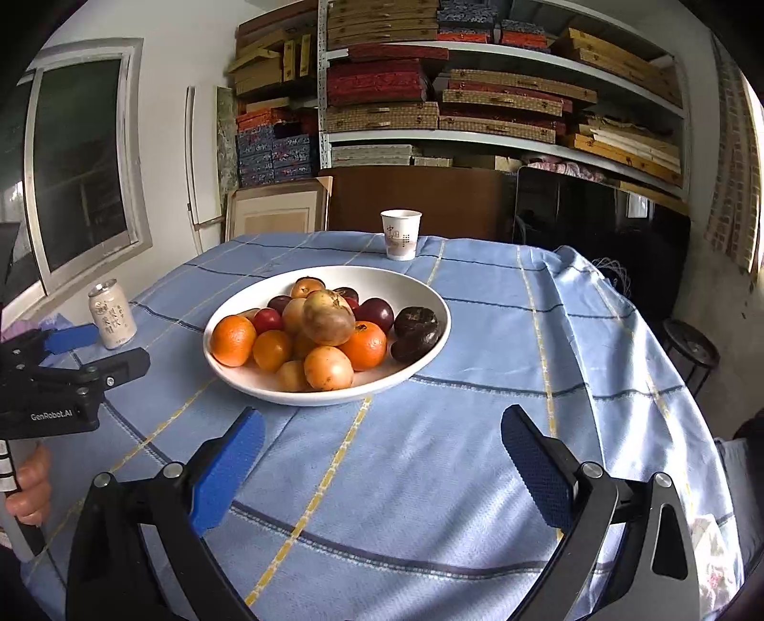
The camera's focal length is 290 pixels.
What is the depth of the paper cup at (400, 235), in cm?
51.2
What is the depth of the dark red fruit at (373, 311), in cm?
29.0
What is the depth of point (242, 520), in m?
0.145
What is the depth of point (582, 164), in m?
1.013
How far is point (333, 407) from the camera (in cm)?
23.6
